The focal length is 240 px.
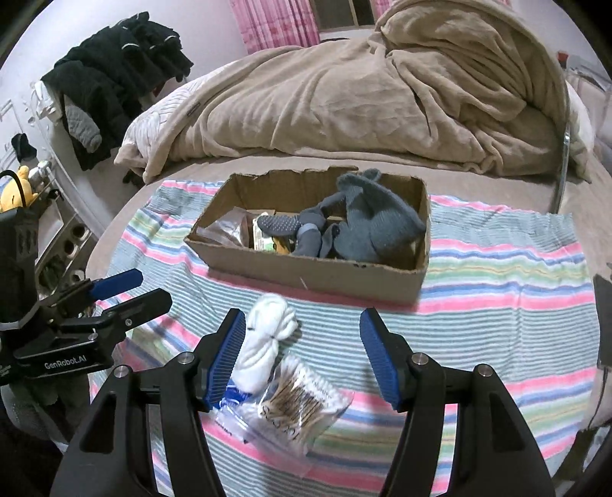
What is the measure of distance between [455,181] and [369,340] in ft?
1.277

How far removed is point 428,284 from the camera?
0.213 m

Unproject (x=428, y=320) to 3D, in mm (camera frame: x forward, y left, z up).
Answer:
(190, -118, -65)

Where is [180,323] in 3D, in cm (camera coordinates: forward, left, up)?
(24.7, 14.7, -8.8)

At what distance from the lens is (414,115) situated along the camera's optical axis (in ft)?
1.114

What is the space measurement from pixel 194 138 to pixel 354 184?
497 mm

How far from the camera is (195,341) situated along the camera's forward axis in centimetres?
23.4

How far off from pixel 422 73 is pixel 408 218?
34.8cm

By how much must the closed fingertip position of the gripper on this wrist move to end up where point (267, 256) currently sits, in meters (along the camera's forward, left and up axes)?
(0.079, 0.032, 0.031)

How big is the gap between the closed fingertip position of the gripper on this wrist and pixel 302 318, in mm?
100

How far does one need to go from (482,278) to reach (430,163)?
11.11 inches

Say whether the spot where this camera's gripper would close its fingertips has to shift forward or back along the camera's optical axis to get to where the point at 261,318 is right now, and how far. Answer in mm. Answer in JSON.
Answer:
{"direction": "forward", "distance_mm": 64}

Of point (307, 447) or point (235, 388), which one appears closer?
point (307, 447)

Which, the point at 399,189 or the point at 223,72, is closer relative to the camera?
the point at 399,189

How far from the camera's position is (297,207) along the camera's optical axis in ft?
1.042

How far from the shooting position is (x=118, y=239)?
0.475m

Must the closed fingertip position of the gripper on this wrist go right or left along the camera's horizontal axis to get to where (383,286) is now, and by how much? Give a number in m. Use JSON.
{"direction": "right", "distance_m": 0.067}

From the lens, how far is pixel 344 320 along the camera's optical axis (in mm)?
214

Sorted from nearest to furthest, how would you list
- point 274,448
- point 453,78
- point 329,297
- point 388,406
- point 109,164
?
point 274,448 → point 388,406 → point 329,297 → point 453,78 → point 109,164

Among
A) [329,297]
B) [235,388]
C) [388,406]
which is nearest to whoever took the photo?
[388,406]

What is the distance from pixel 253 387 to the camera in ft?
0.529

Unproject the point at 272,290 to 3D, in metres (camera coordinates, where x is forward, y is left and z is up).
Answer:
(0.256, 0.033, -0.044)

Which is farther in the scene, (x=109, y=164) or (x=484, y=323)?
(x=109, y=164)

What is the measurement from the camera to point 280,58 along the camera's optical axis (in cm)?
53.6

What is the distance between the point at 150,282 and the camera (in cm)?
33.2

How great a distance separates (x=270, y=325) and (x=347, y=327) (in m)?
0.071

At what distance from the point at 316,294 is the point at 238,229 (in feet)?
0.371
